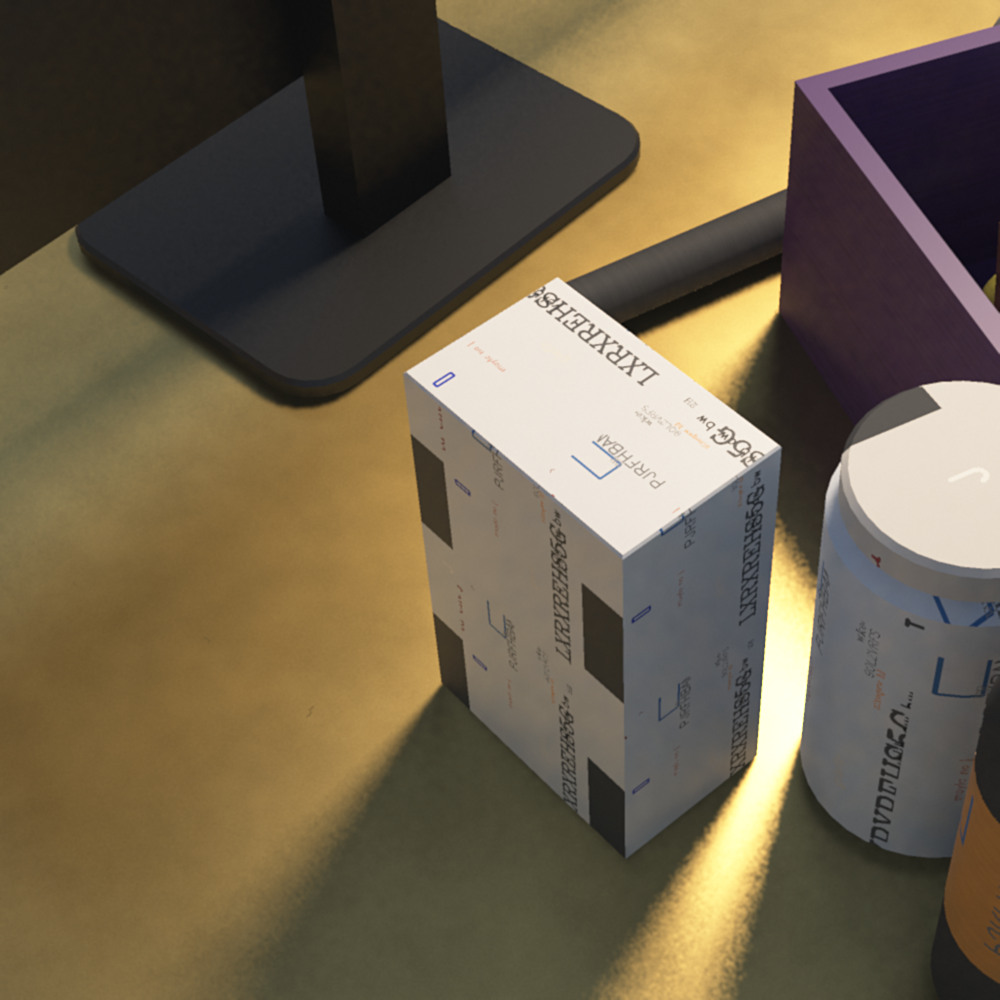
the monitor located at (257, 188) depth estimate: 92 centimetres.
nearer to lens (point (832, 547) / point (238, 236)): Point (832, 547).
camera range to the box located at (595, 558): 58 centimetres.
